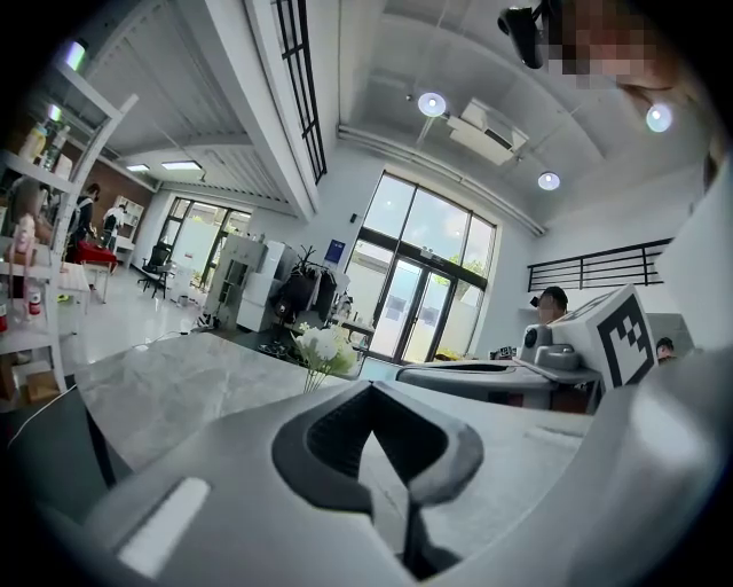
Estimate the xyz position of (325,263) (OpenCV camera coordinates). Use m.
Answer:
(-0.853, -0.656, 3.338)

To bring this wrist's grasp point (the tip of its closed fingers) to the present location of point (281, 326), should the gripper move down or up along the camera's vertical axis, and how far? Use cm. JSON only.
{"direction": "down", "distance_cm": 44.3}

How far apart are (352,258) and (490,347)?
3.924 meters

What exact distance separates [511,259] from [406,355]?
376.1 centimetres

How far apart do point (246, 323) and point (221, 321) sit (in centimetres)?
60.6

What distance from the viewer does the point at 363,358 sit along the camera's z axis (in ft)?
9.118

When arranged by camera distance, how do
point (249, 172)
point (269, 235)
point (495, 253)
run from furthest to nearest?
1. point (495, 253)
2. point (269, 235)
3. point (249, 172)

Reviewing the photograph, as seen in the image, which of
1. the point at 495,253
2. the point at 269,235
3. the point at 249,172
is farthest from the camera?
the point at 495,253

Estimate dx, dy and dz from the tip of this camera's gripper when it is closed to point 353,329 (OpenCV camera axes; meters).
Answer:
(-0.248, 0.459, 2.506)

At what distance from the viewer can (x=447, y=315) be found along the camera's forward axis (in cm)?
383.0

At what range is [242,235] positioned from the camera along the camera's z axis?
9.838 ft

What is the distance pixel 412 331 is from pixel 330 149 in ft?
15.265

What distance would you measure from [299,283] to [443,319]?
3.173 meters

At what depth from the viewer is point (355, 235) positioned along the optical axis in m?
3.446

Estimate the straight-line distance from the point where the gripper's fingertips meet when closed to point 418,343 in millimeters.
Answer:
3961

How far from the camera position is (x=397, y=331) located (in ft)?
12.319

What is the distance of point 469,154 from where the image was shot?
334.8cm

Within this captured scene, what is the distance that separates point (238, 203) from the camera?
3.257 meters

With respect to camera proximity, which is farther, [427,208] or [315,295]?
[427,208]

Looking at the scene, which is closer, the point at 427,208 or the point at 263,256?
the point at 263,256

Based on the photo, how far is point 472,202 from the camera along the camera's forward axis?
375.6cm

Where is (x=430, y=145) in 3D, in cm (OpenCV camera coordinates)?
(149.6, -371.3, 331.8)

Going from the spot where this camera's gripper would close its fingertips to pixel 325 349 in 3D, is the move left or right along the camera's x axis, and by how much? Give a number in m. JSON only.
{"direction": "left", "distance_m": 0.089}

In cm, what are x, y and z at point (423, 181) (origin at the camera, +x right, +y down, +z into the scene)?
(135.8, -287.5, 377.8)

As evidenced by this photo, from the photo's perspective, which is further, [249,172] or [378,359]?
[378,359]

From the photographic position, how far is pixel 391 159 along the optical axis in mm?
3594

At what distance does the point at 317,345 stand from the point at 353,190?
157.36 inches
